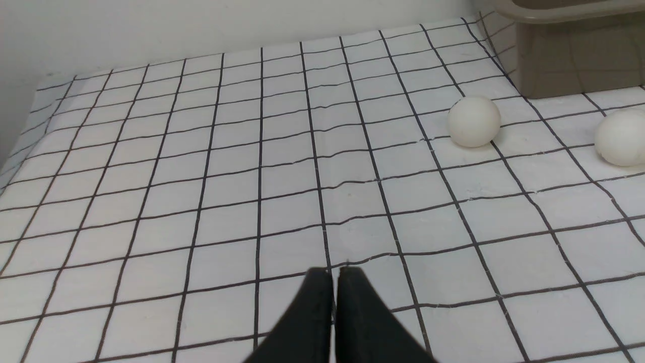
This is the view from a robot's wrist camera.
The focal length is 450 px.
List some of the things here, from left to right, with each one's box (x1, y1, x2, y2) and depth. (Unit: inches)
white ball: [447, 96, 501, 148]; 13.6 in
brown plastic bin: [474, 0, 645, 98]; 13.9 in
white ball: [595, 109, 645, 166]; 12.3 in

